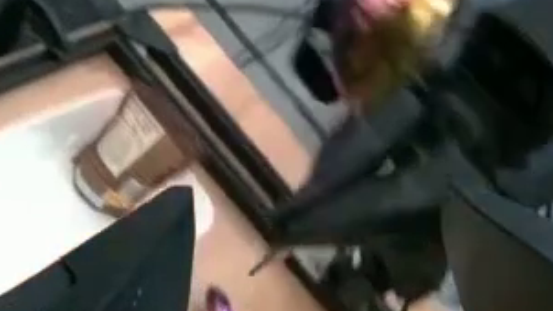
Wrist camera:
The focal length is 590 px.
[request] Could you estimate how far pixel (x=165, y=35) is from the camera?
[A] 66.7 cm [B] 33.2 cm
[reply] [A] 66.7 cm
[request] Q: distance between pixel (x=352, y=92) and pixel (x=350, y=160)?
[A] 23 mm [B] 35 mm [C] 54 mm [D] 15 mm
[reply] [C] 54 mm
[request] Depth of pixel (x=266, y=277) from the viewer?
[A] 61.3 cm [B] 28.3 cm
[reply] [A] 61.3 cm
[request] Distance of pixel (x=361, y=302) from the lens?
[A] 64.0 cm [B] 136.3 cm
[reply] [A] 64.0 cm
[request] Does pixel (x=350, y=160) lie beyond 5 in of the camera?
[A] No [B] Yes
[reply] [B] Yes
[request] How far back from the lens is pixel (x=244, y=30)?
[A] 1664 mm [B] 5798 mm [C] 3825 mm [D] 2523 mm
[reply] [D] 2523 mm
